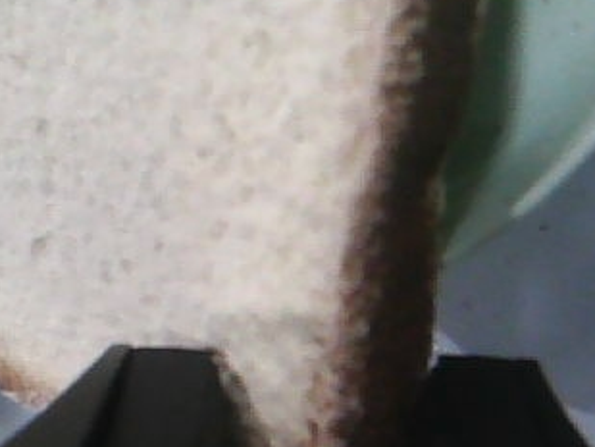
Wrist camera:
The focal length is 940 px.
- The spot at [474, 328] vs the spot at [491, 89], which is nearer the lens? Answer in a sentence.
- The spot at [491, 89] is closer.
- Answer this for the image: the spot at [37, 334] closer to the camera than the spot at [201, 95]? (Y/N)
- N
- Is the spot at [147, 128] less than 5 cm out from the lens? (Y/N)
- N
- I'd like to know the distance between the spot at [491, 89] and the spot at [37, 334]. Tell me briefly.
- About 8.3 cm.
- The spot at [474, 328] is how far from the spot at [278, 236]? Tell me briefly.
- Somewhere around 4.9 cm.
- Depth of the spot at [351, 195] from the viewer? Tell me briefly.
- 10.4 cm, roughly.
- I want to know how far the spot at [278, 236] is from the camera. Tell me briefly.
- Roughly 11.3 cm from the viewpoint.
